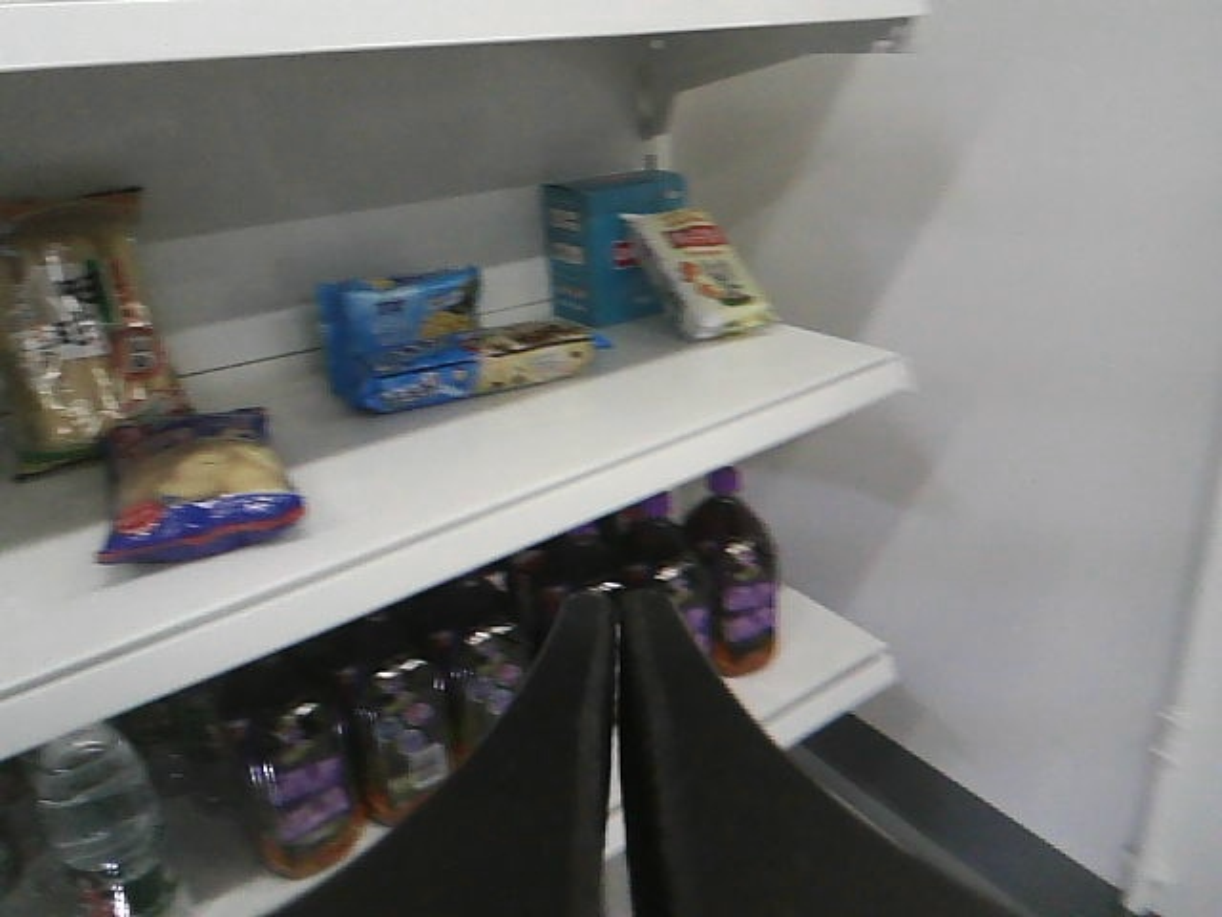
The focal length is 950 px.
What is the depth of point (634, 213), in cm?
101.7
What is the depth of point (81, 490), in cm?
65.9
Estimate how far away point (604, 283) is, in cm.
100.6
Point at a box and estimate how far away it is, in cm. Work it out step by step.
Location: (600, 285)
Endpoints: (612, 177), (624, 319)
Span in pixels = sqrt((624 - 612)^2 + (319 - 177)^2) = 143 px
Real span ≈ 15.2 cm
Distance = focal length * real span / span in pixels = 950 * 15.2 / 143 = 101.0 cm
